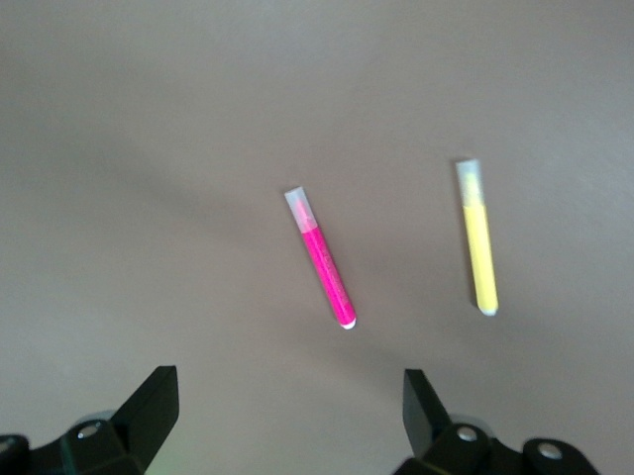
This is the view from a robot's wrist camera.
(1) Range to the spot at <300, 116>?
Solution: 11.7 inches.
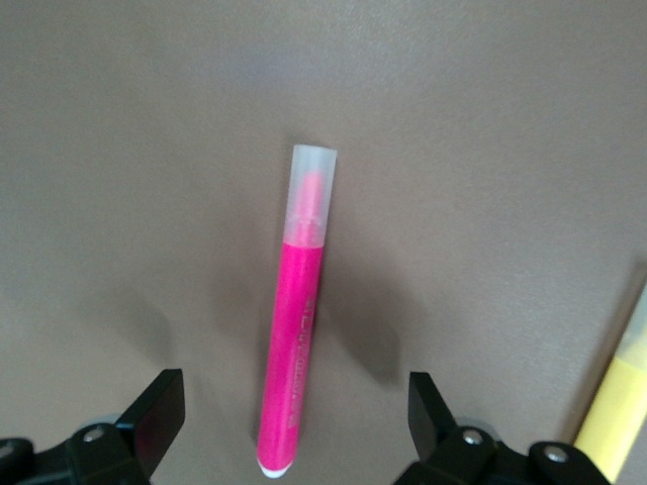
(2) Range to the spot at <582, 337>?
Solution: 5.8 inches.
